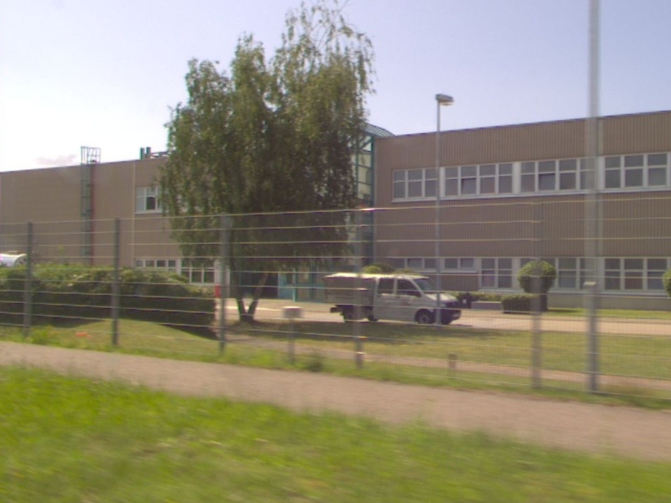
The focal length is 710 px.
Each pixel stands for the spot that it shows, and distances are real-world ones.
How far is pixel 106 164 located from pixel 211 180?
130 feet

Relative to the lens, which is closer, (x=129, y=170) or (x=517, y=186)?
(x=517, y=186)

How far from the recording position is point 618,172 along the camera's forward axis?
36576mm

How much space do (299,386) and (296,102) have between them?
1960cm

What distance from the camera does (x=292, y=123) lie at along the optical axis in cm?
2295

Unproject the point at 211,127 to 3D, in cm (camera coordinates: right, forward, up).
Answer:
(-409, 2523, 405)

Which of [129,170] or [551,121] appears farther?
[129,170]

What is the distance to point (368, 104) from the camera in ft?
86.6

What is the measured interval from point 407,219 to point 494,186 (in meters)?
6.28

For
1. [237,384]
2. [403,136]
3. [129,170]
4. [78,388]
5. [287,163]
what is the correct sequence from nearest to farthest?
[78,388]
[237,384]
[287,163]
[403,136]
[129,170]

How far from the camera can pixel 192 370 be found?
9.78 metres

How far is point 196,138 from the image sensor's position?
2405 cm

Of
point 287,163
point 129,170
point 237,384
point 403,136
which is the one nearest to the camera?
point 237,384

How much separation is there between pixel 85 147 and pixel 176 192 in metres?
39.6

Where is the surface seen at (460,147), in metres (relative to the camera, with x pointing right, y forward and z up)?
(7.60, 42.45, 6.09)

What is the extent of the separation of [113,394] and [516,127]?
36030 mm

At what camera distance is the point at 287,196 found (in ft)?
77.4

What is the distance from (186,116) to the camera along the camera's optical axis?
79.0ft

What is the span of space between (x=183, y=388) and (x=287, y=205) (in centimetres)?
1661

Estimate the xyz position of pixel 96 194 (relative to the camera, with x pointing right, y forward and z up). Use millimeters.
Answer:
(-19140, 62543, 4487)

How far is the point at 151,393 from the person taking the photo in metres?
7.55

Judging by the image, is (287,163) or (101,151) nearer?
(287,163)

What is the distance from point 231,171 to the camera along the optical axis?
24.6 meters
